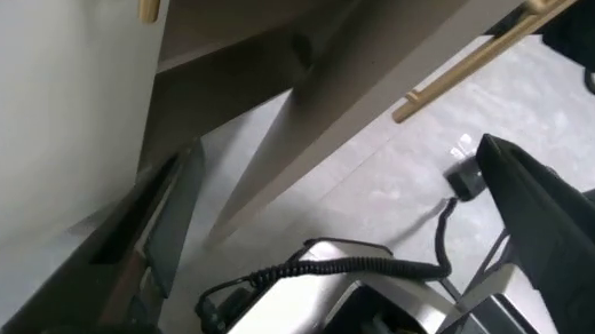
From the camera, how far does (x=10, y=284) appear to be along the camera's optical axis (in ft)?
1.900

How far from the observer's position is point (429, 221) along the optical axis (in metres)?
1.017

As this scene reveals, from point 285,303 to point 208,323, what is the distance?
0.105 meters

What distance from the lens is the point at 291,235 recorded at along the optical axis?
82.8cm

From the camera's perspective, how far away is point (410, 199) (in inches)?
39.95

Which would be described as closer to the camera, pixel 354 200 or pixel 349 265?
pixel 349 265

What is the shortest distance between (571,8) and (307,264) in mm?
438

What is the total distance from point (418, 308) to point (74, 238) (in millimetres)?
583

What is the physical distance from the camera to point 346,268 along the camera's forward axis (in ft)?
1.894

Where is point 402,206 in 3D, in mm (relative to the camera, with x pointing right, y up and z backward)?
(284, -106, -993)

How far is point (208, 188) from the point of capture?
0.785m

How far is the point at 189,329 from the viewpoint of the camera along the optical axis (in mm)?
672

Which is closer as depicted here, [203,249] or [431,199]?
[203,249]

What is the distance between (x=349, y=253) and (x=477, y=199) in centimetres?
66.7

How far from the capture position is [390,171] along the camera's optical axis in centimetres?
102.6

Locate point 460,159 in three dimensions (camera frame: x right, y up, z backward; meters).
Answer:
(0.522, 0.024, -1.164)

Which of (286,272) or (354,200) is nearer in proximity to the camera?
(286,272)

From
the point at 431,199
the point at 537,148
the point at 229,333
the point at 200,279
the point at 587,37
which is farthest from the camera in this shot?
the point at 537,148

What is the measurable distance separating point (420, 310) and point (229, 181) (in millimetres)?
451

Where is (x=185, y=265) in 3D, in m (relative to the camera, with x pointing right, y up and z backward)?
(-0.208, -0.186, -0.712)

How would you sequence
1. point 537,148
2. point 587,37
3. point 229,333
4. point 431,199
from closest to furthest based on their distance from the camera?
1. point 587,37
2. point 229,333
3. point 431,199
4. point 537,148

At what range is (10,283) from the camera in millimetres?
580

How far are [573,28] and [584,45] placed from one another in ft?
0.040
